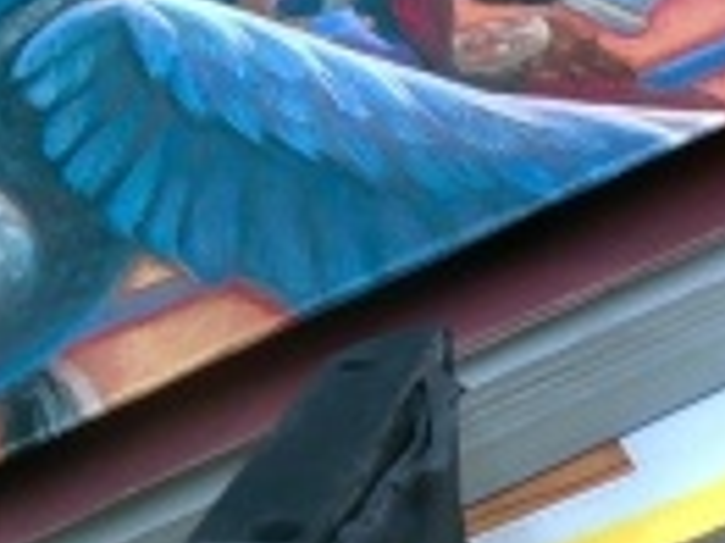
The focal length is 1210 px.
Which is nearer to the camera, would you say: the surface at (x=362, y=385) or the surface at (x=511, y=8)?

the surface at (x=362, y=385)

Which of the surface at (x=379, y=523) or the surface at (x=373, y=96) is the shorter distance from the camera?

the surface at (x=379, y=523)

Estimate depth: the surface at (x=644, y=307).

about 13.2 centimetres

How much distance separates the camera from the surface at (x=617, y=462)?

about 14.2 centimetres

